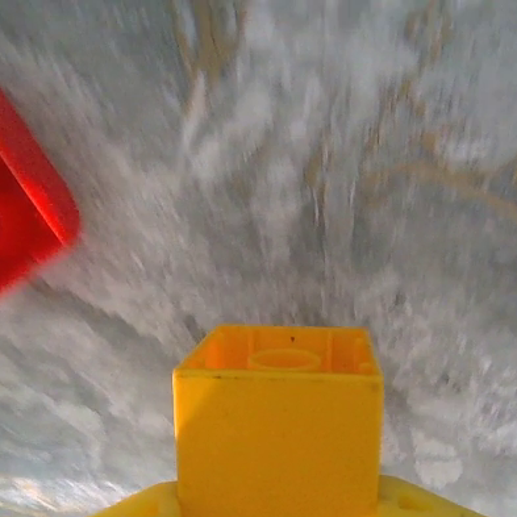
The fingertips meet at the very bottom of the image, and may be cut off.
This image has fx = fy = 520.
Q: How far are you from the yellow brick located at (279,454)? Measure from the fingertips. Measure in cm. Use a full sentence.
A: The yellow brick located at (279,454) sits 2.3 cm from the gripper's fingertips.
